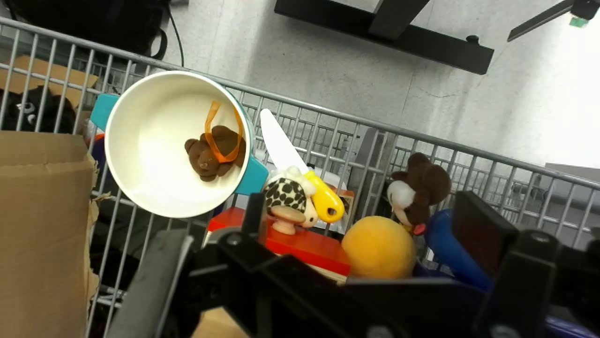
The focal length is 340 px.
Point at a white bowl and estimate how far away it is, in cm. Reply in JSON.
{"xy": [159, 113], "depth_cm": 34.8}
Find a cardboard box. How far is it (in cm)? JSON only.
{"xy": [48, 280], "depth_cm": 32.3}
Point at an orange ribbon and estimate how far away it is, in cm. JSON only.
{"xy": [223, 158], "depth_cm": 32.4}
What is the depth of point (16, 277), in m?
0.290
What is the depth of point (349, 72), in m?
1.055
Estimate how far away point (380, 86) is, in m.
1.053
